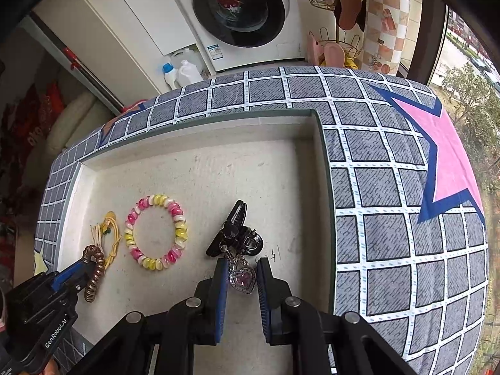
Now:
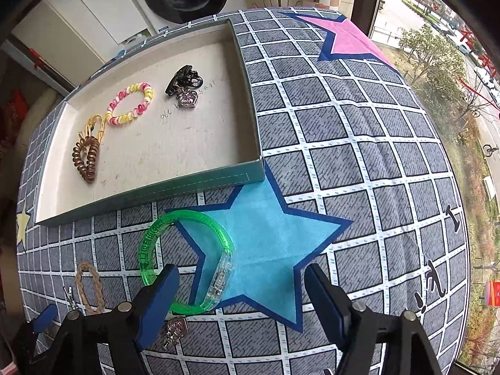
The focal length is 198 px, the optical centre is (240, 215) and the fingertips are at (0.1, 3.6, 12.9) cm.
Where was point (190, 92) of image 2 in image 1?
[245, 268]
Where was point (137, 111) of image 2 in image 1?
[168, 260]
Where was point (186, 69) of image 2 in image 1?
[238, 210]
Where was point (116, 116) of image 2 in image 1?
[140, 250]
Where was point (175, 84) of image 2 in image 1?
[222, 247]
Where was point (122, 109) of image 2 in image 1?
[146, 234]
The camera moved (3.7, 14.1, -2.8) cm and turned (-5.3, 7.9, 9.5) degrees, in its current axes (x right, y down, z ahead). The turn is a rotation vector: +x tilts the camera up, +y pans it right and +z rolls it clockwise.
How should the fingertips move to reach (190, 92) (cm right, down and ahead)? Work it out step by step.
Same point in image 1: (245, 268)
Lens distortion: too large to triangulate
Estimated depth ≈ 15.9 cm
Right of the camera ≈ -4.8 cm
Down from the camera ≈ -11.8 cm
From the fingertips = (right, down, depth) - fingertips = (-4.8, -11.8, 15.9) - (0.1, 3.6, 12.9) = (-4.9, -15.4, 3.0) cm
If I closed now, would that point be between the fingertips? no
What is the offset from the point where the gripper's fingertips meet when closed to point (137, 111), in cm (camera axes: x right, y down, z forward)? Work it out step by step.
Same point in image 1: (168, 260)
Lens distortion: too large to triangulate
Estimated depth ≈ 16.5 cm
Right of the camera ≈ -10.8 cm
Down from the camera ≈ -10.9 cm
From the fingertips = (right, down, depth) - fingertips = (-10.8, -10.9, 16.5) - (0.1, 3.6, 12.9) = (-10.9, -14.5, 3.6) cm
If I closed now, would that point be between the fingertips? no
